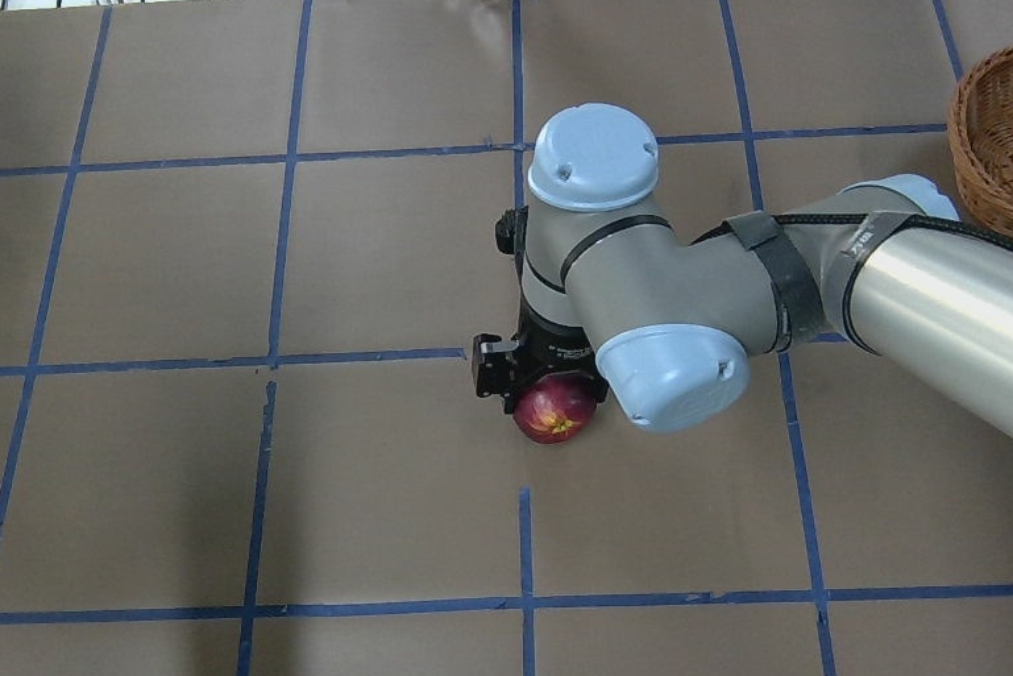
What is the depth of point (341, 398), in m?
0.872
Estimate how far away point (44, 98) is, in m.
1.046
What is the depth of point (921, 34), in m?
1.014
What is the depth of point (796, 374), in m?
0.860
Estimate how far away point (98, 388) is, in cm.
89.7
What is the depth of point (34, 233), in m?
0.977
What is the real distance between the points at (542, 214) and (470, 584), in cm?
36.5
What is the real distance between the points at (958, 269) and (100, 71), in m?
0.968
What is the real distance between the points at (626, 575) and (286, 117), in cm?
61.3
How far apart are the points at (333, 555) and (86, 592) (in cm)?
21.9
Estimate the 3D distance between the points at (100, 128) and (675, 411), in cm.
80.3
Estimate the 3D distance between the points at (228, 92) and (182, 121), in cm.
6.1
